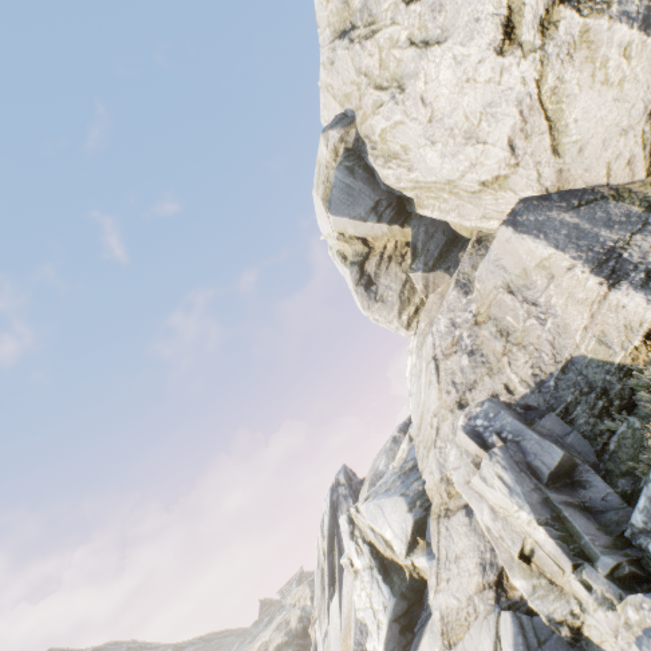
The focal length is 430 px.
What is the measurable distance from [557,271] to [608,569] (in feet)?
18.3

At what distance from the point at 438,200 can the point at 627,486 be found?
10213 millimetres

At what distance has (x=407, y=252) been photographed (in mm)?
18130

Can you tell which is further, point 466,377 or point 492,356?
point 466,377

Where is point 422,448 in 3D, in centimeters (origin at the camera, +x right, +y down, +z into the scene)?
(319, 399, 1417)

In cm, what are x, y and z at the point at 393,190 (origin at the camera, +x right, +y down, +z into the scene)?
(260, -518, 1632)

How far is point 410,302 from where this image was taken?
18713 mm

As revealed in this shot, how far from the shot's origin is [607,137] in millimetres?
8855

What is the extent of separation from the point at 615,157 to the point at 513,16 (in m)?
3.67

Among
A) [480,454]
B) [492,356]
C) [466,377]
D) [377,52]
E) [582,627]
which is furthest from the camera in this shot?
[377,52]

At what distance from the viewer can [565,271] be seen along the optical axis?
898 centimetres

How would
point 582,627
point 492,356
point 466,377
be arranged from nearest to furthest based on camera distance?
1. point 582,627
2. point 492,356
3. point 466,377

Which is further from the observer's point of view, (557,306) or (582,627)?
(557,306)

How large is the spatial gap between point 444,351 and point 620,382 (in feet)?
20.0

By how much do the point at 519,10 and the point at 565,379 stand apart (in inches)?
303

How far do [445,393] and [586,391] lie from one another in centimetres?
477

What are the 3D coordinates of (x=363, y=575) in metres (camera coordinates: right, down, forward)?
(1.20, 7.81, 13.64)

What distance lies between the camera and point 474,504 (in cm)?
840

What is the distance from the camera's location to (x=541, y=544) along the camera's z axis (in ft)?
23.1

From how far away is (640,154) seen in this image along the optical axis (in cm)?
853

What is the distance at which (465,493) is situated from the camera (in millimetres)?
8670

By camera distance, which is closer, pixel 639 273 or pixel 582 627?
pixel 582 627

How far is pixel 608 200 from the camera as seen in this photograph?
9176mm
